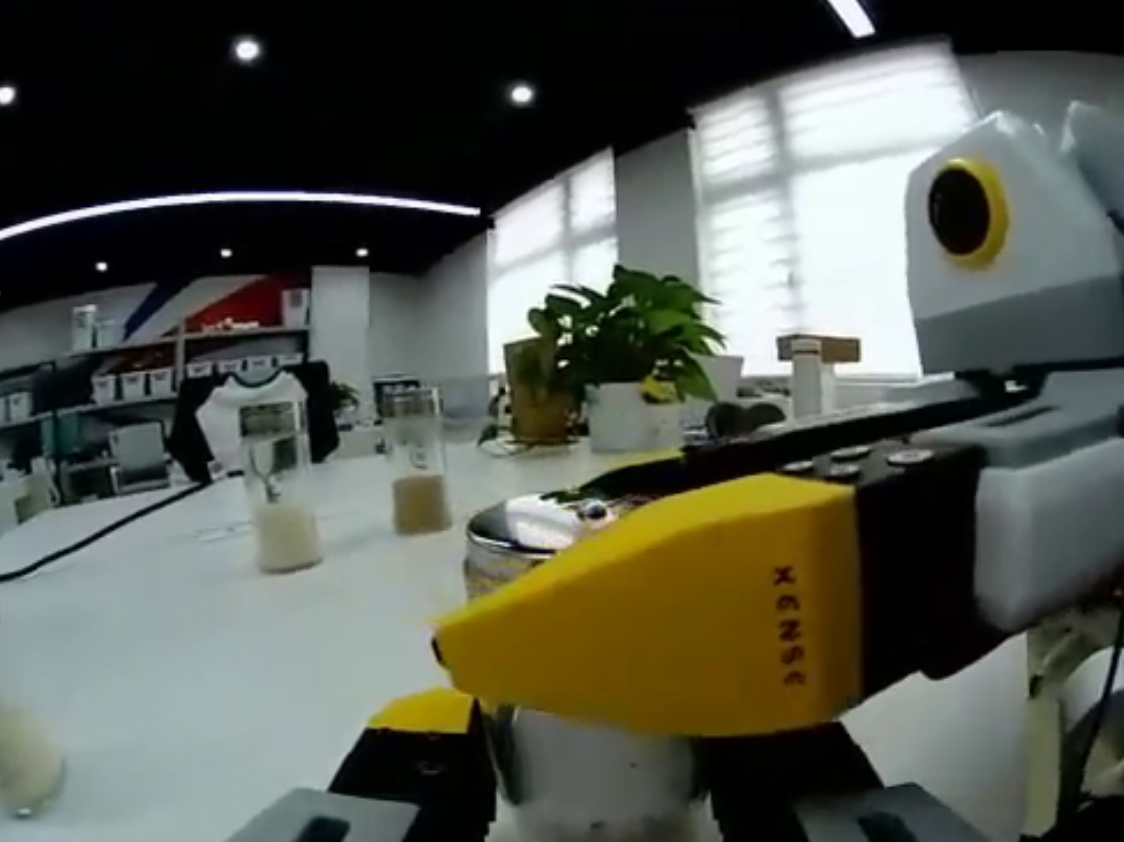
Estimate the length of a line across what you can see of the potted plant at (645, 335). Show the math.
Physical span ≈ 32.9 cm
Endpoints: (568, 395), (701, 293)
Span in pixels = √((701 - 568)² + (395 - 293)²) = 168 px
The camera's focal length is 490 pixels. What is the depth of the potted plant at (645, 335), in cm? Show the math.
Depth = focal length · physical span / span in pixels = 490 · 32.9 / 168 = 96.0 cm
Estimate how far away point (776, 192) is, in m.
2.164
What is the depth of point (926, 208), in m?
0.091
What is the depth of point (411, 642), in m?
0.211
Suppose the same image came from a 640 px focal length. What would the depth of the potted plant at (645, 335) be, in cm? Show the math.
Depth = focal length · physical span / span in pixels = 640 · 32.9 / 168 = 125.3 cm
